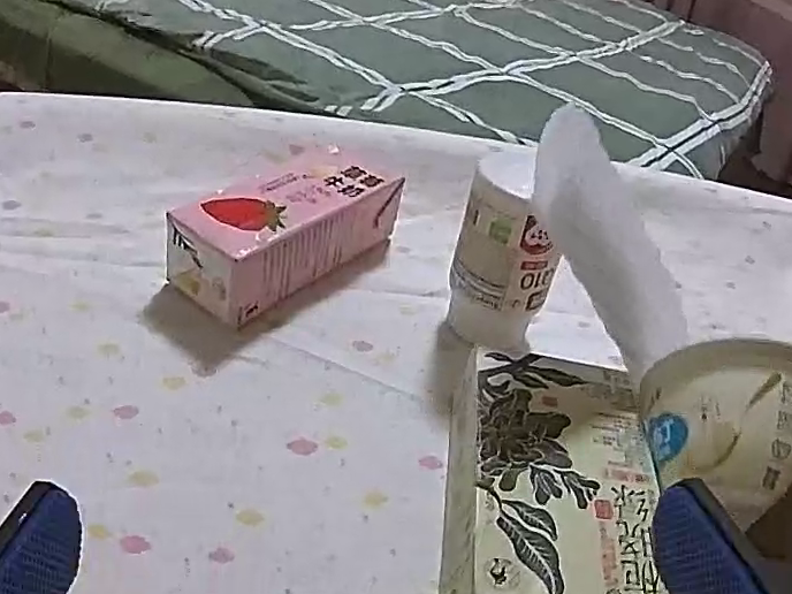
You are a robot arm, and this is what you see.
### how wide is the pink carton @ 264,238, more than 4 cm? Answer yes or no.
Yes

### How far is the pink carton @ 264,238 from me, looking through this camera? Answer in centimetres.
30.4 cm

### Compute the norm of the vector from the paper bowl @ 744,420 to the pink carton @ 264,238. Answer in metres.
0.206 m

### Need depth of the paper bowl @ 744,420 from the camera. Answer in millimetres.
213 mm

